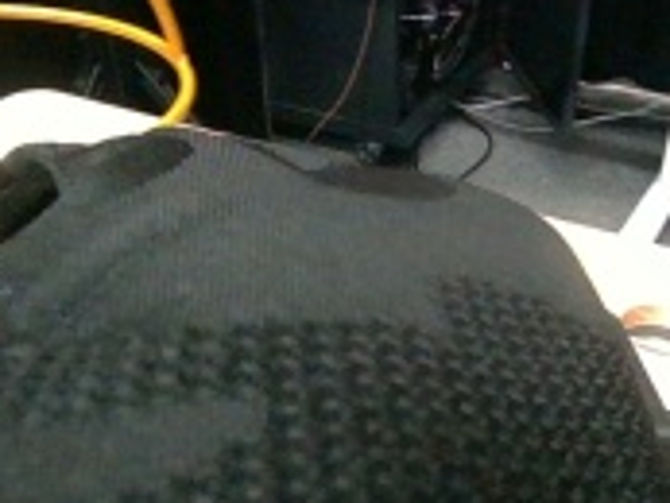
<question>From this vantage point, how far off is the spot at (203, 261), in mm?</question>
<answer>The depth is 75 mm.</answer>
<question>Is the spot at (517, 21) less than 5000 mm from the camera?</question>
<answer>Yes.</answer>
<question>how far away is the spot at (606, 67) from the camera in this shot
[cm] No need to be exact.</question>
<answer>217 cm from the camera.</answer>
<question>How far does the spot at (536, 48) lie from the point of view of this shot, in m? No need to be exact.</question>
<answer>That's 1.92 m.</answer>
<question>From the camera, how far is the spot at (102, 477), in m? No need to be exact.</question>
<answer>Close to 0.06 m.</answer>
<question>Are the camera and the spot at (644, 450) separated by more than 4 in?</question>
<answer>No.</answer>
